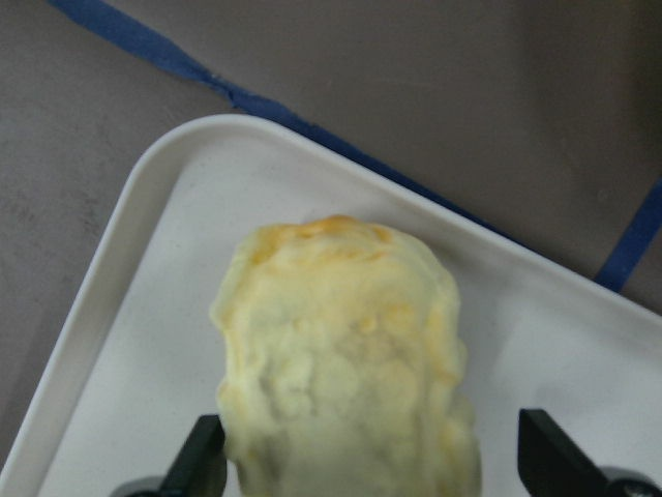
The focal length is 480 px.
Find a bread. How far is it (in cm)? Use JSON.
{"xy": [334, 310], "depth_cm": 12.0}
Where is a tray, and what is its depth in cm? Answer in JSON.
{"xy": [557, 344], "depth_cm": 16.3}
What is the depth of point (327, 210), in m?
0.156
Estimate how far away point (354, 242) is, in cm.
12.5
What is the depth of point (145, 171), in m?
0.144
